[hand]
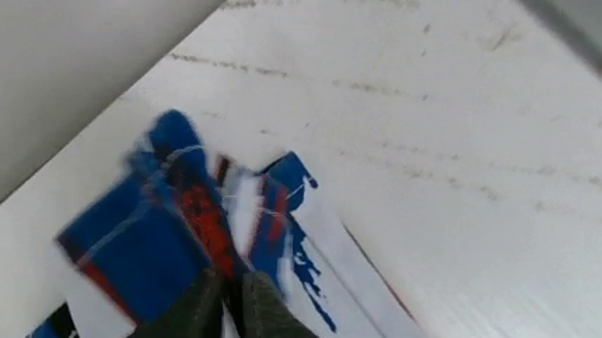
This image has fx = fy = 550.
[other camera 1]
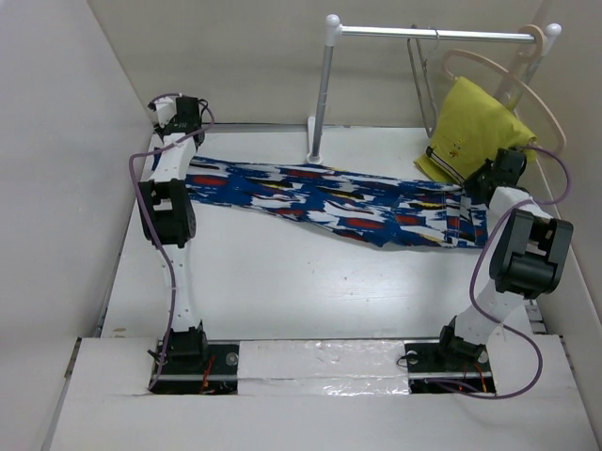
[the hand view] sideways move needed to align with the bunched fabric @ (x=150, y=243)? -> Left: 1.2 inches.
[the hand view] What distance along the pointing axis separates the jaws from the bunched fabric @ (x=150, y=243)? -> 1.3 inches.
